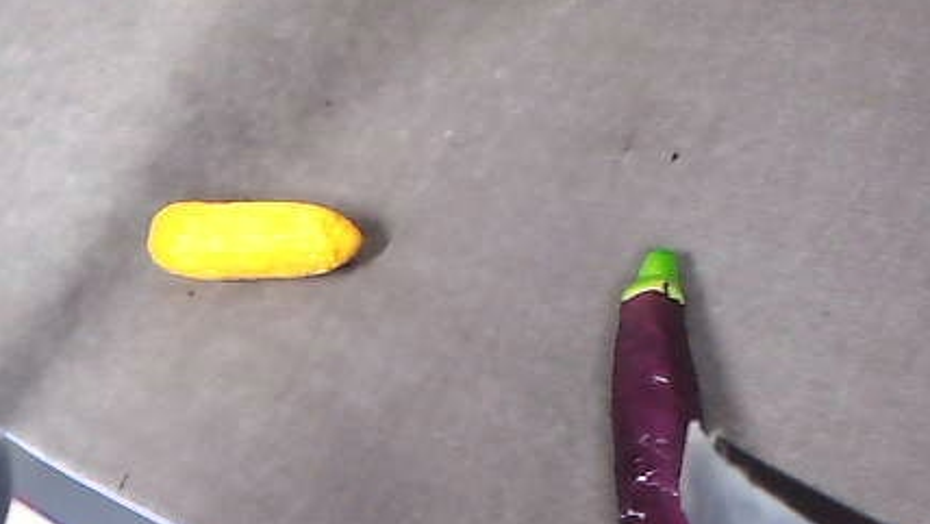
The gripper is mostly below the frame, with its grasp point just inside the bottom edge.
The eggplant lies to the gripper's right.
